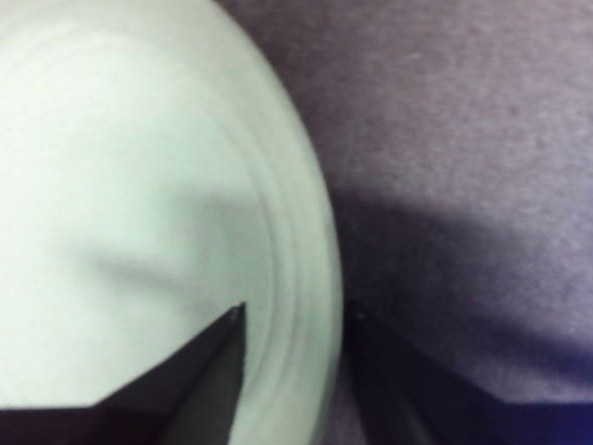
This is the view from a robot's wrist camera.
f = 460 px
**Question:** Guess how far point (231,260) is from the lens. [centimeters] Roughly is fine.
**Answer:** 14

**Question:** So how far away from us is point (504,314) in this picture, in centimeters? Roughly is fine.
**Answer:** 12

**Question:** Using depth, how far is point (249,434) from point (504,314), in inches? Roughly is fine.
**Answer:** 3

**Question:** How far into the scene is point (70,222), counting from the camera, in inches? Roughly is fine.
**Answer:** 6

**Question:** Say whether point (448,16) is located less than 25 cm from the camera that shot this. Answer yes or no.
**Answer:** Yes.

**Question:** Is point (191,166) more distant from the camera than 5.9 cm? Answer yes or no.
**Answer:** Yes.

